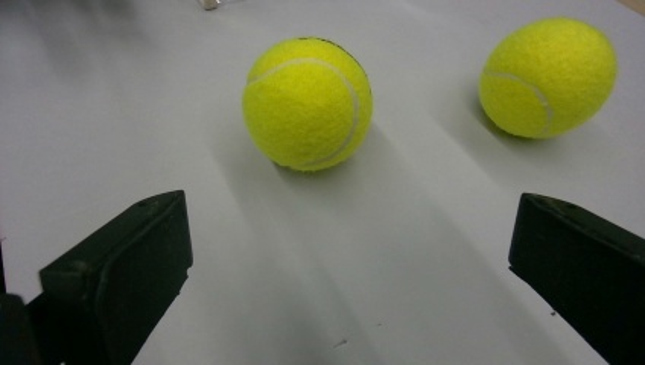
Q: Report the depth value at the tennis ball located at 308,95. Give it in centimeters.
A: 13.9 cm
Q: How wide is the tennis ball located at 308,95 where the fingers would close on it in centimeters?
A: 6.1 cm
